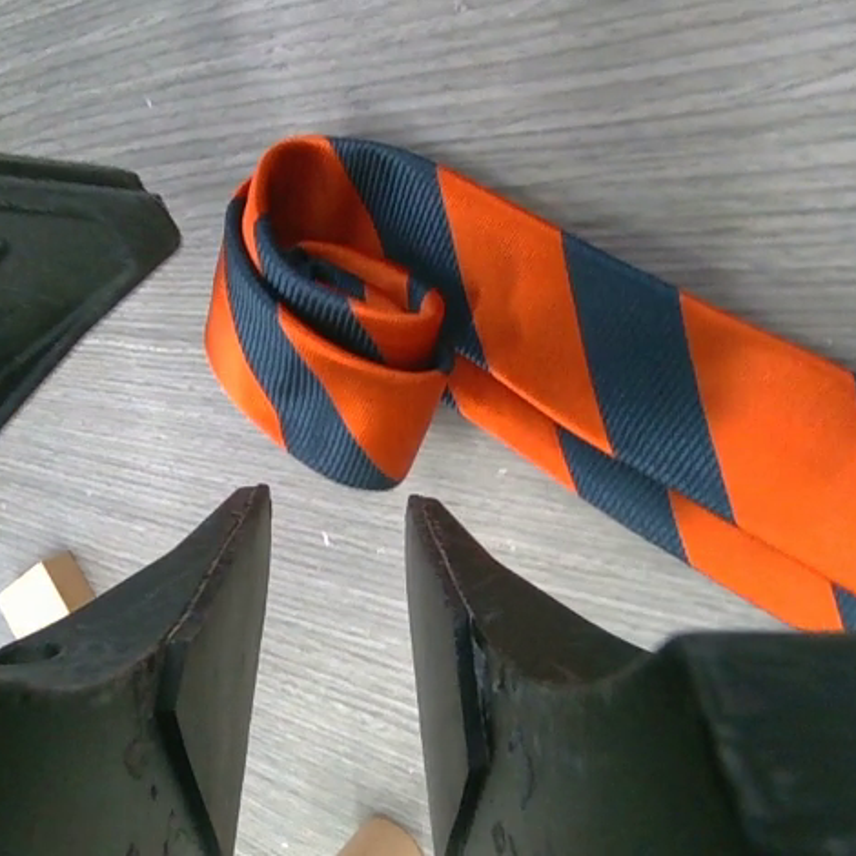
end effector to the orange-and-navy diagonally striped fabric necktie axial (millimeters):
41
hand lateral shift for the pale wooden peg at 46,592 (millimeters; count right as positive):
-113
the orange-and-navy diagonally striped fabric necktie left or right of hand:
right
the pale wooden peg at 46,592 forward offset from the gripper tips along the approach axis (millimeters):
58
